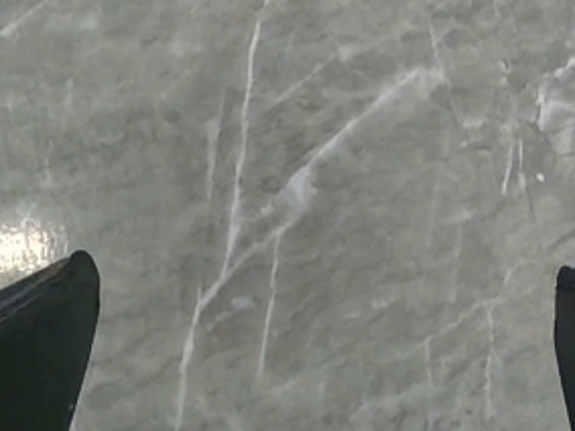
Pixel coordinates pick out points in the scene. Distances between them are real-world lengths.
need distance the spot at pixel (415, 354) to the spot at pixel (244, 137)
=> ~119 mm
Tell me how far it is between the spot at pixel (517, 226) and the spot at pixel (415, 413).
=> Close to 99 mm.
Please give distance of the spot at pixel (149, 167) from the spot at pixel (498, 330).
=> Around 170 mm.
